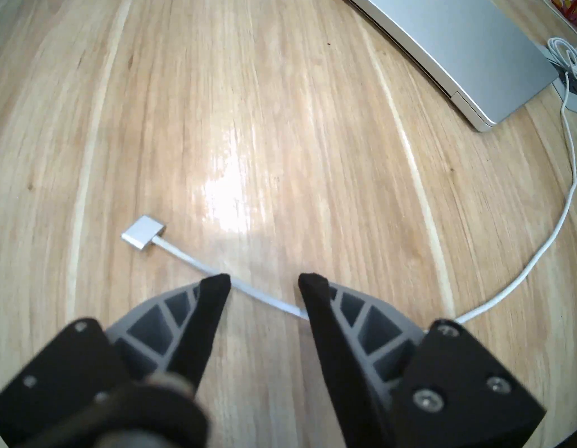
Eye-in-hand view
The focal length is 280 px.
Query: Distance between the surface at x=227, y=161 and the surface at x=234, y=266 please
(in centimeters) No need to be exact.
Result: 6 cm
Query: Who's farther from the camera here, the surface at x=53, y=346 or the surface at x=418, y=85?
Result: the surface at x=418, y=85
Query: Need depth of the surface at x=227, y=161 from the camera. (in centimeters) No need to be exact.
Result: 15 cm
